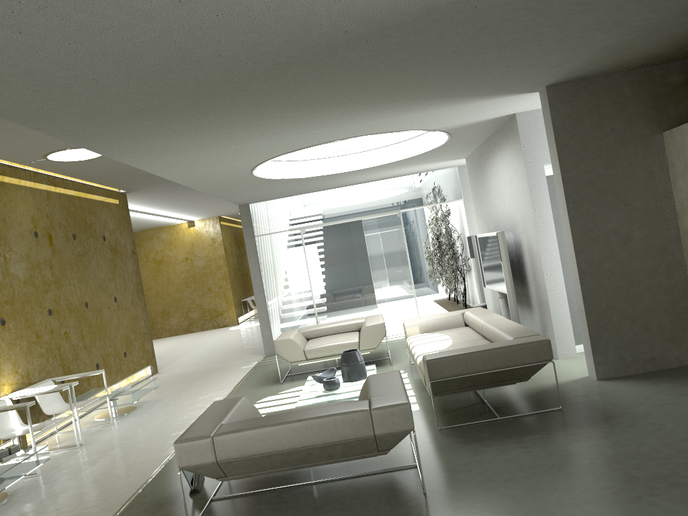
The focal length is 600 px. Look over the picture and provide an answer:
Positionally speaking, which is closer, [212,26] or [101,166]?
[212,26]

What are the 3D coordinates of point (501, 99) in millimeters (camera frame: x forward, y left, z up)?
(5592, -1479, 1491)

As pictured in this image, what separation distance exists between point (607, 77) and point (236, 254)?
15.3 metres

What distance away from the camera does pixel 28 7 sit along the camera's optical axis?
2356mm

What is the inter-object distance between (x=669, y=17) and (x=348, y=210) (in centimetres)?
685

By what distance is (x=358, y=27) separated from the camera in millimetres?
3182

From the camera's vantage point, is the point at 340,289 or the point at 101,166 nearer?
the point at 101,166

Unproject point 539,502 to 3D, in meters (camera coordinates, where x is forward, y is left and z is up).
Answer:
(3.25, -1.07, -1.34)

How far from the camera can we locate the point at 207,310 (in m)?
17.8

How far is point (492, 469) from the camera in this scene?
3816mm

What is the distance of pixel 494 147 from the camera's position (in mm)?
7598

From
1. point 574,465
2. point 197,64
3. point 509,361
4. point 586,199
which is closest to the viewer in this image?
point 197,64

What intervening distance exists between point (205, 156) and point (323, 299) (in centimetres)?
503

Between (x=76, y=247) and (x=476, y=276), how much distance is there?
232 inches

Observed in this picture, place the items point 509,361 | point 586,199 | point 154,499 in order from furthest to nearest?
point 586,199 → point 509,361 → point 154,499

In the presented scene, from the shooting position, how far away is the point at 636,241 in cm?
536

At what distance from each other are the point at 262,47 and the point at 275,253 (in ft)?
24.3

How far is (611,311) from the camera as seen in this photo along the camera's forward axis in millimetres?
5379

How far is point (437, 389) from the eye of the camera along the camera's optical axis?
490cm

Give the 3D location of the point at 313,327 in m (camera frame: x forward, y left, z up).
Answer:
(8.51, 0.44, -0.99)

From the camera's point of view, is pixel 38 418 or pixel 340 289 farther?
pixel 340 289

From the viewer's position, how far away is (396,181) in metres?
10.4

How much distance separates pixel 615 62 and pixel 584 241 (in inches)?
60.5
